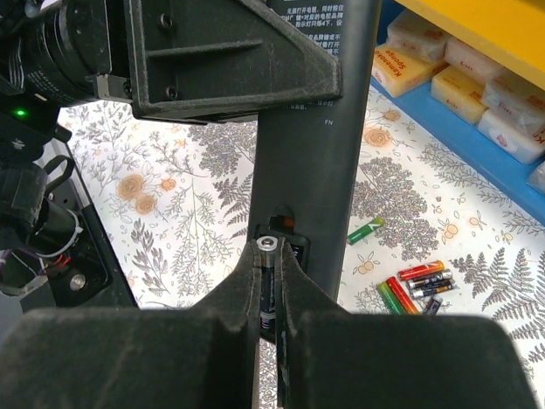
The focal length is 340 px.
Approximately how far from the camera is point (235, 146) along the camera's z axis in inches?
18.21

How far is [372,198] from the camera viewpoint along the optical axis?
38.9 cm

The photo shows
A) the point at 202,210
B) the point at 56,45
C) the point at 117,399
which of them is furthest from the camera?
the point at 202,210

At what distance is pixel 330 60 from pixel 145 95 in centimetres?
7.6

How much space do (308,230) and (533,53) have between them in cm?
25.7

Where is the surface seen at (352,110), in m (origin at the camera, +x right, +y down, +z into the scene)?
(0.030, -0.035, 0.128)

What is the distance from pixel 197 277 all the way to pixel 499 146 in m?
0.363

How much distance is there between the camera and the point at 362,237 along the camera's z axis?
367 millimetres

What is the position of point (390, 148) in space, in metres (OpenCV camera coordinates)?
(0.143, -0.068, 0.414)

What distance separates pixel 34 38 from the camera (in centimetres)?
18.8

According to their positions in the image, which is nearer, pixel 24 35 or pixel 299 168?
pixel 299 168

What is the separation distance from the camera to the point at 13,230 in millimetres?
341

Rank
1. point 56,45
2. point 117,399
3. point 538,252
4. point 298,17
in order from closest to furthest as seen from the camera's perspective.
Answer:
point 117,399, point 298,17, point 56,45, point 538,252

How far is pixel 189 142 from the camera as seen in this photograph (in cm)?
48.2

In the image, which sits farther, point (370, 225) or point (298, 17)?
point (370, 225)

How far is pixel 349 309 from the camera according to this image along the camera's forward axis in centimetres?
34.3

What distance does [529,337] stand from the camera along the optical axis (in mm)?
299

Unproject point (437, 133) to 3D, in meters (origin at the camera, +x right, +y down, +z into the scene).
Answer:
(0.195, -0.084, 0.404)

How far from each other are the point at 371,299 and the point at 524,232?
16.8 cm

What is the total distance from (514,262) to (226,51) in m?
0.339

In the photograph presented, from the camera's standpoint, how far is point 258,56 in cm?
13.3

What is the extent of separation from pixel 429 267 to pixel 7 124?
360 mm

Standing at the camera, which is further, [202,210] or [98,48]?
[202,210]
